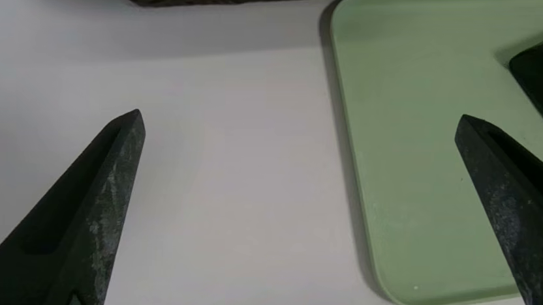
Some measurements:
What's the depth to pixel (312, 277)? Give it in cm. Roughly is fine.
32

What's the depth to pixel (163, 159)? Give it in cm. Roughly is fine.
33

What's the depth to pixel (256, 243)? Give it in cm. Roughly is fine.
32

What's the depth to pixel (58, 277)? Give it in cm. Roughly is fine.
7

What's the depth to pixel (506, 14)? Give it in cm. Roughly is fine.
40

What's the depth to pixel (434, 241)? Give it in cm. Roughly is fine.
34

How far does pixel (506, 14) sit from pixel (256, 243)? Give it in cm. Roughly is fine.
32

